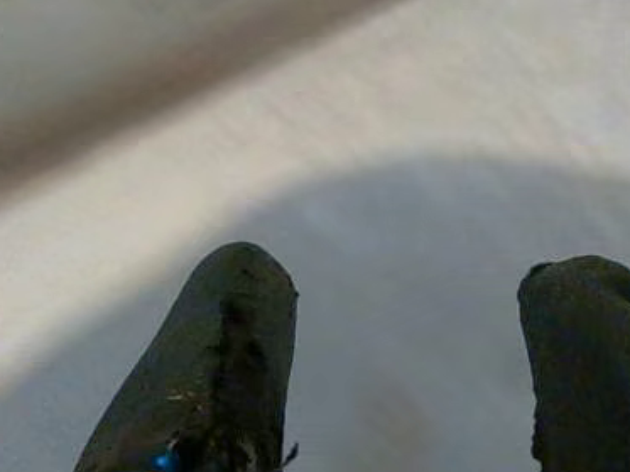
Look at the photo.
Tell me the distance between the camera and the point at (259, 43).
88.8cm.

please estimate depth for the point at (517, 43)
74.1cm.

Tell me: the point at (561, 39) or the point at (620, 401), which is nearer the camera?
The point at (620, 401).

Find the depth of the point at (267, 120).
74.6cm.

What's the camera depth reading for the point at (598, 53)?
66.2cm.

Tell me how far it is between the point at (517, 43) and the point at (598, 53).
10.3cm.

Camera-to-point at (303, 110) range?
74.2cm.

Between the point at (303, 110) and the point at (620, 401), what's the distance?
69.3cm.

